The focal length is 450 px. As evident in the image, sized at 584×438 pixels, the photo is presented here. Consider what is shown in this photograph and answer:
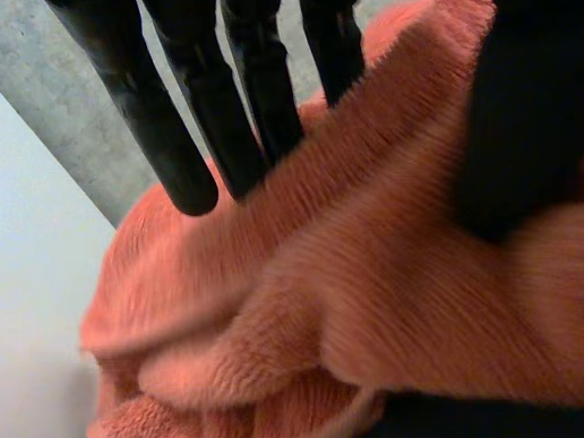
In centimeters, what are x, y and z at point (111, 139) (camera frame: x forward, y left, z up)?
(45.9, 18.1, 8.0)

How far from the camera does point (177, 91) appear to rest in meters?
0.456

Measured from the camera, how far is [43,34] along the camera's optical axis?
0.450 meters

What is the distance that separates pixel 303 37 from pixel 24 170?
11.28 inches

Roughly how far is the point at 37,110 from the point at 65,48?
6.7cm

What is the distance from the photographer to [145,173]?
1.517 ft

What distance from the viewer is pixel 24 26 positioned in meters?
0.449

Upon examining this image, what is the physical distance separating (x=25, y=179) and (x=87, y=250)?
0.078 metres

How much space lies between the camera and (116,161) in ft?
1.513

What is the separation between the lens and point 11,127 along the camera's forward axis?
42.2cm

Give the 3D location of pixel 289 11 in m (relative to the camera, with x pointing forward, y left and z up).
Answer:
(0.450, 0.003, 0.210)

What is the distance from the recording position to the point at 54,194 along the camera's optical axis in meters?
0.411

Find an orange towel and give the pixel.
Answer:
[411, 288]

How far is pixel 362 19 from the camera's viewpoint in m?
0.451
